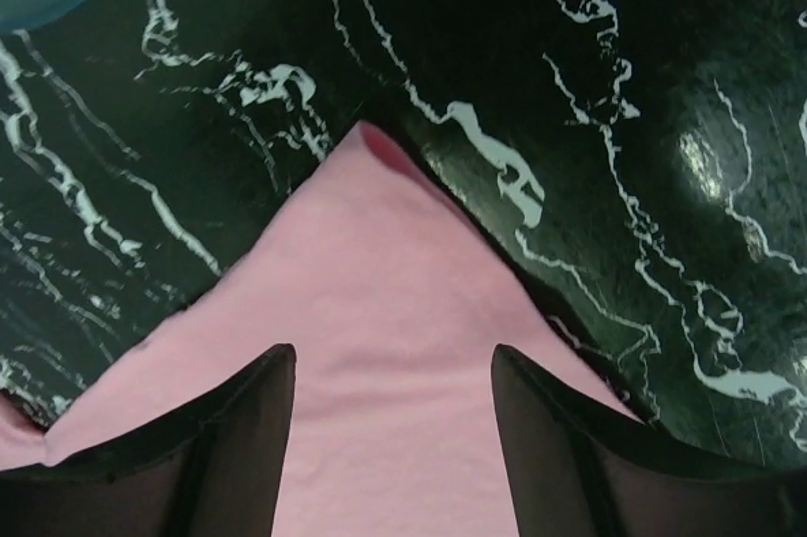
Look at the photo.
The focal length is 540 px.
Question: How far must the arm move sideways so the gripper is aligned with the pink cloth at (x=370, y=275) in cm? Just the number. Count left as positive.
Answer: 1.0

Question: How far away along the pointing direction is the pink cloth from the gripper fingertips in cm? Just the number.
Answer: 7.0

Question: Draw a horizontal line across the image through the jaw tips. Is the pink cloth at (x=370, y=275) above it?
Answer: yes

